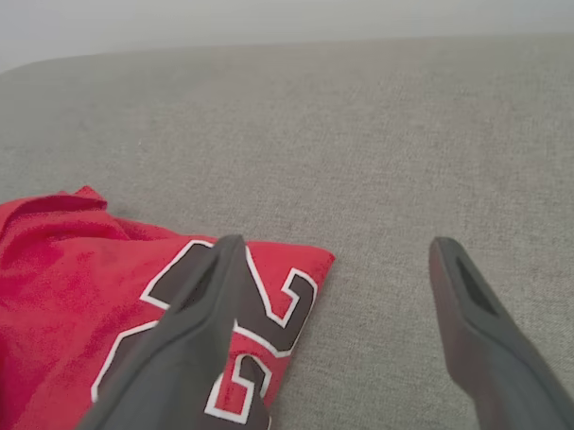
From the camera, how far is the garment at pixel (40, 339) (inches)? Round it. Around 9 inches
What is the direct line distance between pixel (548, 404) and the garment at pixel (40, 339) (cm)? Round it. Around 22 centimetres
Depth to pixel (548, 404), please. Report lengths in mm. Around 65 millimetres
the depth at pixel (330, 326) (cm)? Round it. Around 23 centimetres
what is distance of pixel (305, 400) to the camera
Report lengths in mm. Around 219 millimetres
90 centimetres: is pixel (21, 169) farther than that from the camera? No
